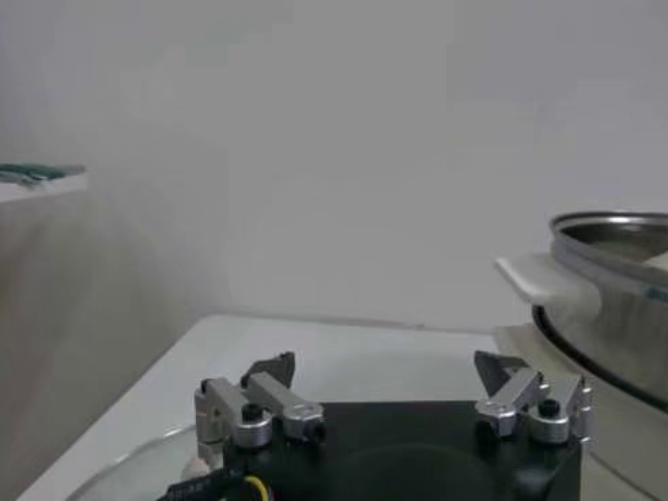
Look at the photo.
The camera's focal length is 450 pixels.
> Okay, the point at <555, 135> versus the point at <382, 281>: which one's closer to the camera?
the point at <555, 135>
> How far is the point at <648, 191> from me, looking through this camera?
about 57.1 cm
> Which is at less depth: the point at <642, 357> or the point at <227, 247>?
the point at <642, 357>
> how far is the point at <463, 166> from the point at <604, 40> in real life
about 22.7 cm
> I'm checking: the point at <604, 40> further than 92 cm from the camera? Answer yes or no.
no
